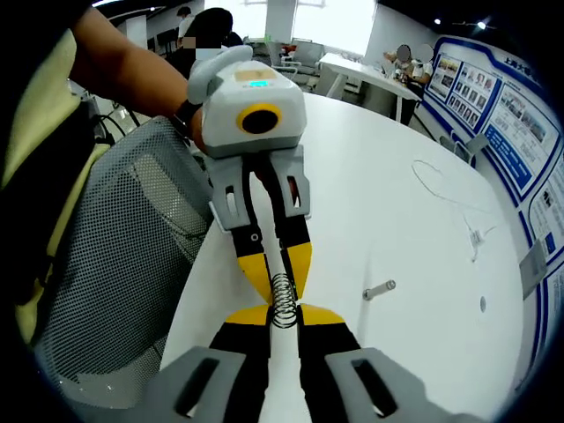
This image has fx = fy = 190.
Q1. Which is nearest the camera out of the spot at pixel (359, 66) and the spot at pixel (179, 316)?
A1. The spot at pixel (179, 316)

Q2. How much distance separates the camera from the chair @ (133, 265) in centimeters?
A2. 16.8cm

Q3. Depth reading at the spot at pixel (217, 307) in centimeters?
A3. 19.6cm

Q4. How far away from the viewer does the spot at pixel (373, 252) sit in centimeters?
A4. 26.0cm

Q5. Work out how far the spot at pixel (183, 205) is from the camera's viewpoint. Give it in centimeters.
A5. 23.7cm

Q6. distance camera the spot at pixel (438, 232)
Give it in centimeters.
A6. 29.8cm

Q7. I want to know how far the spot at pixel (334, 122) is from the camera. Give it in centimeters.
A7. 47.6cm

